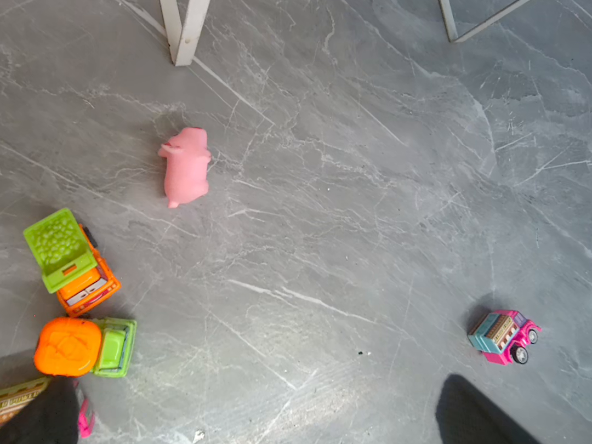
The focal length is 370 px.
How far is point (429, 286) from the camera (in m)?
0.316
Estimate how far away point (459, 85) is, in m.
0.368
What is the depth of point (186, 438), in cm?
23.0
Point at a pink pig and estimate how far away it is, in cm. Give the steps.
Pixel: (188, 155)
Opposite edges: (166, 170), (209, 162)
Size in pixels = sqrt((209 - 166)^2 + (170 - 162)^2) = 44 px
Physical size ≈ 2.6 cm
Depth = focal length * physical size / size in pixels = 370 * 2.6 / 44 = 21.9 cm
